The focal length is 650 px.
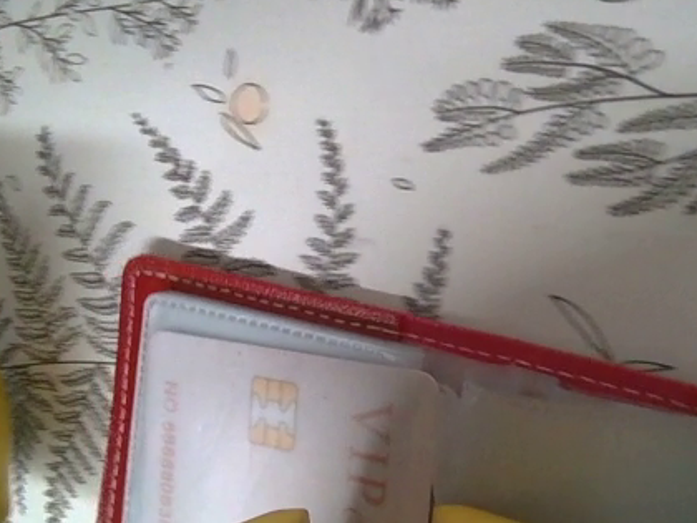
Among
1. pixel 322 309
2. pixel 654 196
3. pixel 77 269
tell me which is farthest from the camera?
pixel 77 269

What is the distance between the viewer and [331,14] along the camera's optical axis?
108 mm

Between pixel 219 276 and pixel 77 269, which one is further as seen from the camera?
pixel 77 269

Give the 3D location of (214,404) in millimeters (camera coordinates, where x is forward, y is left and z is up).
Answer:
(115, 24, -25)

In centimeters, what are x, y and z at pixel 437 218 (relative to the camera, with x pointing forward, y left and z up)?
(10.0, -1.4, 0.7)

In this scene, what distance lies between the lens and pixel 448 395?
0.10m

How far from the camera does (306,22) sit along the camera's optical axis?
0.363 ft

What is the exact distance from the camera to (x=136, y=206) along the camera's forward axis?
13.1 cm

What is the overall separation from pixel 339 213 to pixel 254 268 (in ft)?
0.07

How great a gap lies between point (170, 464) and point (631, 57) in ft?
0.33

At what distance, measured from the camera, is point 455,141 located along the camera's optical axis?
0.10 meters

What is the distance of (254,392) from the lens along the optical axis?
11.1 cm

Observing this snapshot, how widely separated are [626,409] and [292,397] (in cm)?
5.2

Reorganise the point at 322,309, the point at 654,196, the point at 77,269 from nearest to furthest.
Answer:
1. the point at 654,196
2. the point at 322,309
3. the point at 77,269

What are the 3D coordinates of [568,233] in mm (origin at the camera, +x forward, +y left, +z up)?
(90, -31, 4)

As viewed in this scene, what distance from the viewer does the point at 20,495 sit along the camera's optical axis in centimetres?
15.3

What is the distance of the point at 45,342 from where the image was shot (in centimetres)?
14.6

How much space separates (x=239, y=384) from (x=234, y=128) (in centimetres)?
4.6

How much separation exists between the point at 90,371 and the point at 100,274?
0.069ft

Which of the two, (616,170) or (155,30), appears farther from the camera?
(155,30)

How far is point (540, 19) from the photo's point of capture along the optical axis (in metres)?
0.09

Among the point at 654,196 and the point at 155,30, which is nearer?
the point at 654,196

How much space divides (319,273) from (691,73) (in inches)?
2.44
